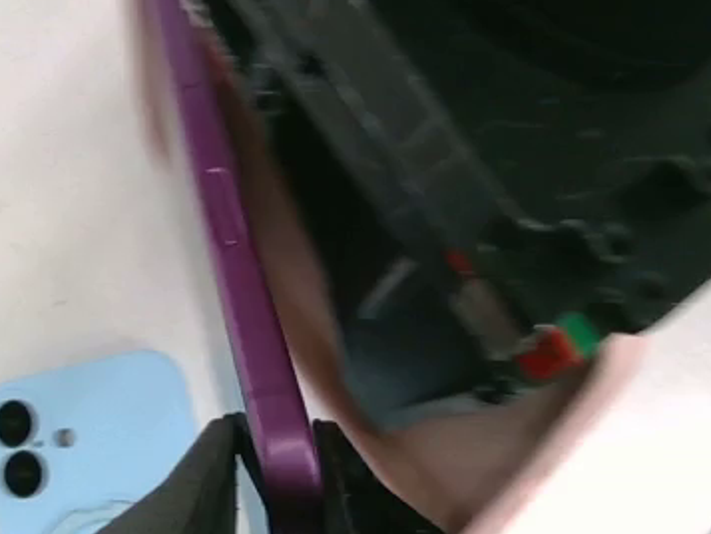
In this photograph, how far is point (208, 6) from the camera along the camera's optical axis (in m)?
0.12

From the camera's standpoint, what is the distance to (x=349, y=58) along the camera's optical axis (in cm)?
8.9

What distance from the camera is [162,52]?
0.596 ft

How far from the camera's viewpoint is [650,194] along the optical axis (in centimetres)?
9.1

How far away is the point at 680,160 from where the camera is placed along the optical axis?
0.09m

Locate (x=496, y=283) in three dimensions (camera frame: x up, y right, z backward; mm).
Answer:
(-2, 15, -86)

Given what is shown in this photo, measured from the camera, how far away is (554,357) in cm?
8.9

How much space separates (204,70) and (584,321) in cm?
11.3

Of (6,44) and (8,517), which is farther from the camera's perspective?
(6,44)

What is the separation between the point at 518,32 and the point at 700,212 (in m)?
0.03

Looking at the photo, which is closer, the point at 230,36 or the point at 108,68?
the point at 230,36

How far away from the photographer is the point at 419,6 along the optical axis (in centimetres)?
8.4

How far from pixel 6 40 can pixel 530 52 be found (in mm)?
263

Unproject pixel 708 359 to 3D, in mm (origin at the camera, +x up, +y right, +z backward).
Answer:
(-32, 119, -274)

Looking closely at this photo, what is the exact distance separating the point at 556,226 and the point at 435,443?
0.06 meters

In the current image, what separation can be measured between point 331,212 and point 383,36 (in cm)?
5.0

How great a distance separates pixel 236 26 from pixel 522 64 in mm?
50

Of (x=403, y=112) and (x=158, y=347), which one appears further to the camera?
(x=158, y=347)

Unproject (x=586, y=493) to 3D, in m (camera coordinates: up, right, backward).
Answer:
(-0.076, 0.077, -0.263)

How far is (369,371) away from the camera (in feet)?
0.44

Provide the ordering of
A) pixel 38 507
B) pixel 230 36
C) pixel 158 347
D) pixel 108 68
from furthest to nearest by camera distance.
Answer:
pixel 108 68, pixel 158 347, pixel 38 507, pixel 230 36

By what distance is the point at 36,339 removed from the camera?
26.9 centimetres

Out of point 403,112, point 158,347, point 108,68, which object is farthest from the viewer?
point 108,68
